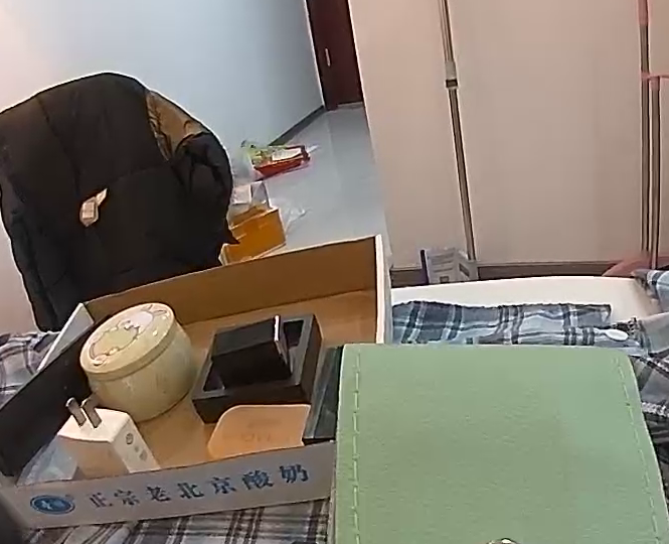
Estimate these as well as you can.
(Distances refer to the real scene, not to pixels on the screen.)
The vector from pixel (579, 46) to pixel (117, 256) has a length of 1.3 m.
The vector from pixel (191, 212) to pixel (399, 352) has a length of 1.5 m.
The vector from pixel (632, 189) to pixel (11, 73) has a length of 2.1 m.
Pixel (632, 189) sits 1.6 m from the camera.
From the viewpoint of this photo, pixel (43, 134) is 1.4 m away.
